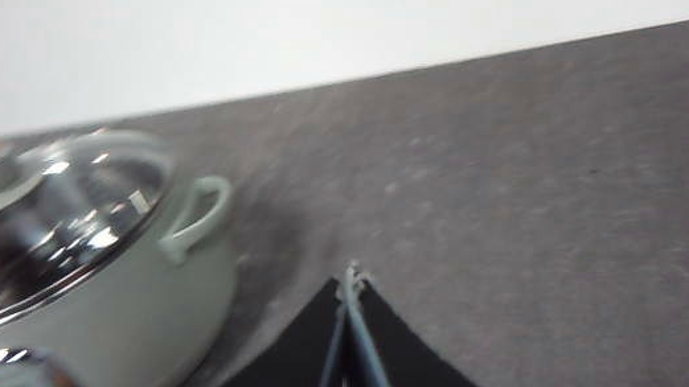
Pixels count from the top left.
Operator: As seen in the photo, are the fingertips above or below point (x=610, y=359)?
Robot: above
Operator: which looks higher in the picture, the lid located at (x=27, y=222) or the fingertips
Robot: the lid located at (x=27, y=222)
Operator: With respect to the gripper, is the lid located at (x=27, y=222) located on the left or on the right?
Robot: left
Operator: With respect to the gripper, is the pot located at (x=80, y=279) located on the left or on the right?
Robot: left
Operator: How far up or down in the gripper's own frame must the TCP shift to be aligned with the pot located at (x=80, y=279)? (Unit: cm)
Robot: 11.7 down
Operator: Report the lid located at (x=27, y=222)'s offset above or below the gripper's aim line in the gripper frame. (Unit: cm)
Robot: 14.1 down
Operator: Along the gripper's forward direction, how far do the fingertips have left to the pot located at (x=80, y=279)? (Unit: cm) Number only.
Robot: 19.9
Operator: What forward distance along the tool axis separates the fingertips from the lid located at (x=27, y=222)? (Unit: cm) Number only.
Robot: 32.8
